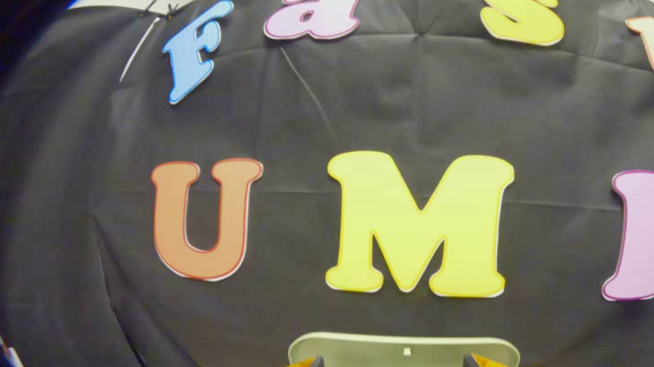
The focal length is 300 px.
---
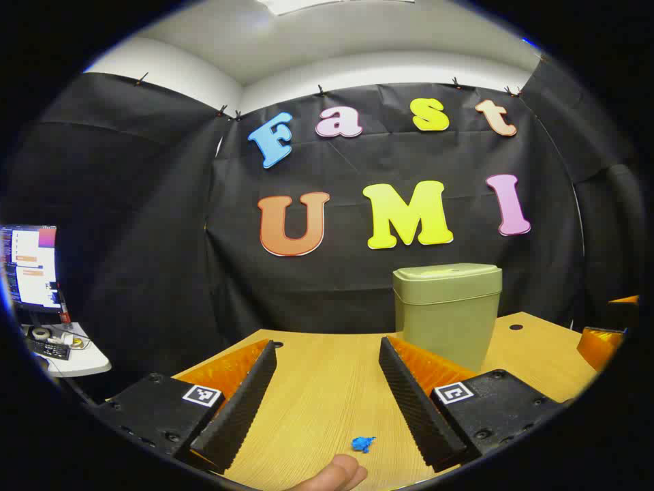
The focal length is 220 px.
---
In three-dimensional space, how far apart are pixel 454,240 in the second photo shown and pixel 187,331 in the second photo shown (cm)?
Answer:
111.2 cm
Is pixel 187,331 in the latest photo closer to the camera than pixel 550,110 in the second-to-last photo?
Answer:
no
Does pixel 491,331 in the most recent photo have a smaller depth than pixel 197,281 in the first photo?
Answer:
yes
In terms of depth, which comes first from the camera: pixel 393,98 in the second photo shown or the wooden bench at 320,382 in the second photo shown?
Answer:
the wooden bench at 320,382 in the second photo shown
